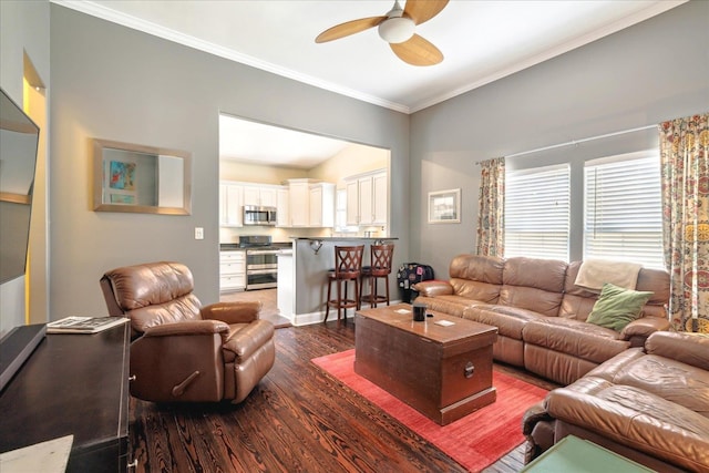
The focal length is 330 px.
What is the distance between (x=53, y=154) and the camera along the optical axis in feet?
9.36

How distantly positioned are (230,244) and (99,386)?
21.9 ft

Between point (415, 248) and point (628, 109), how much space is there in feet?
10.3

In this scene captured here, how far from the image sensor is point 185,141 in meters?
3.51

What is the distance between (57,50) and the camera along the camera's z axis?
2859 millimetres

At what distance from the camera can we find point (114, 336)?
64.9 inches

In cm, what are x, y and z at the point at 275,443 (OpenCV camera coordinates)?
(-47, 122, 193)

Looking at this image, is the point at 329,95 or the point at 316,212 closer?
the point at 329,95

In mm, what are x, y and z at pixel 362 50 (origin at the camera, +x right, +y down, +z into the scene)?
(95, -2123, 3748)

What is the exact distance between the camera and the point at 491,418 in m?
2.21

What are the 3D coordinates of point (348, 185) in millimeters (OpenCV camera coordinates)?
(-134, -1123, 7242)

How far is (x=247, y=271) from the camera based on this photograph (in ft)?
23.7

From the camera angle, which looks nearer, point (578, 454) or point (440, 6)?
point (578, 454)

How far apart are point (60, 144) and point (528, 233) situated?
16.3 ft

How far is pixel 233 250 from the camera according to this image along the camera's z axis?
710cm

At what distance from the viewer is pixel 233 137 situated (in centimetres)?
645

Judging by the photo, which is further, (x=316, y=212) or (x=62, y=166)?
(x=316, y=212)

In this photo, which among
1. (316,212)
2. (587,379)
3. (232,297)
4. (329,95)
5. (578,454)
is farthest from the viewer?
(316,212)

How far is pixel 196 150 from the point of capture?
3568mm

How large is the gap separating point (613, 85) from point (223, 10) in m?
3.92

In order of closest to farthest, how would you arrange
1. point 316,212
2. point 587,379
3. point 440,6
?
point 587,379 → point 440,6 → point 316,212

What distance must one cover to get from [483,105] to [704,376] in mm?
3742

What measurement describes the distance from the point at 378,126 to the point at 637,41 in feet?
10.2
